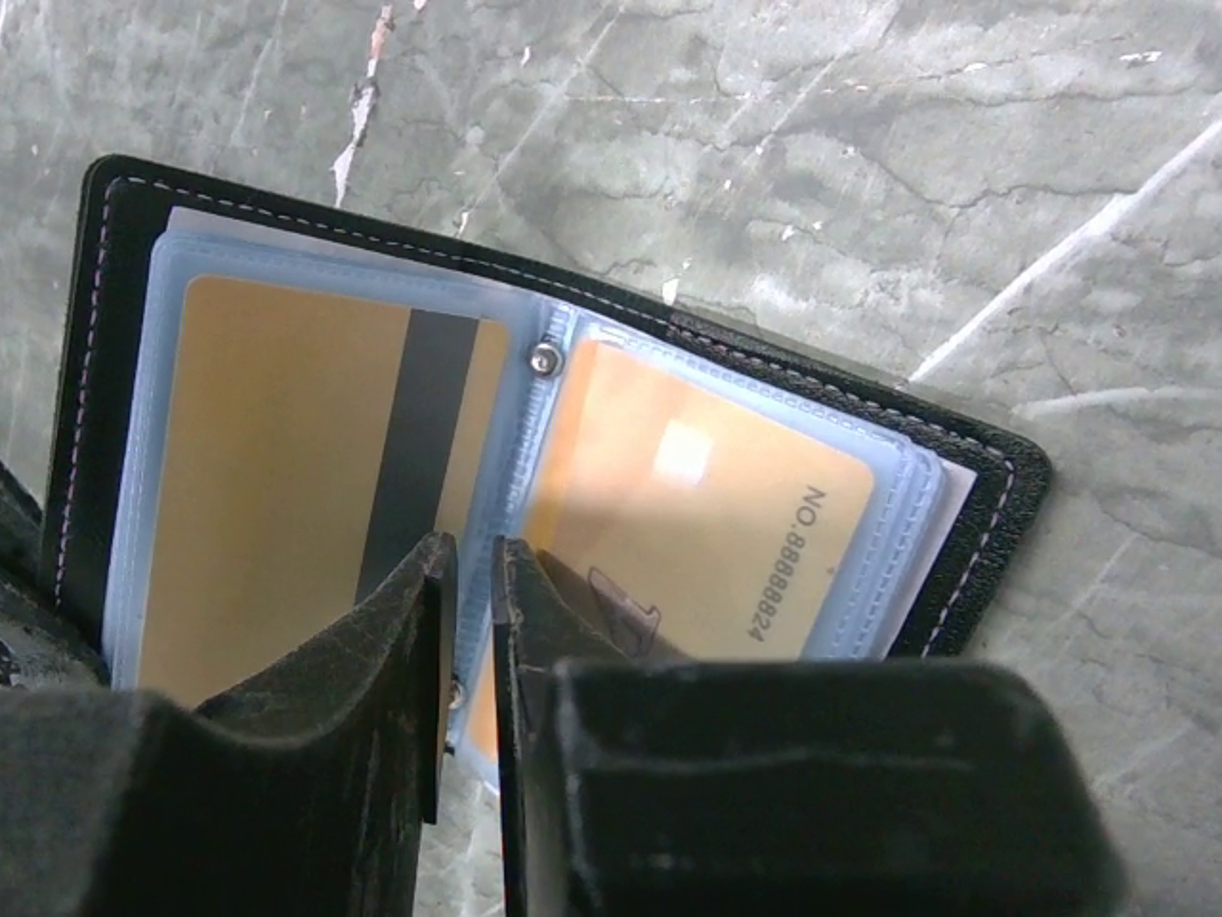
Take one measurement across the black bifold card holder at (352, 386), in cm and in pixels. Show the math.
True span ~ 13.2 cm
Opposite edges: (60, 405), (966, 637)
Span in pixels = sqrt((966 - 60)**2 + (637 - 405)**2) = 935 px
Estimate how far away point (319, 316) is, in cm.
12.5
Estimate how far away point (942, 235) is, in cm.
11.2
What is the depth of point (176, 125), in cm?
22.0
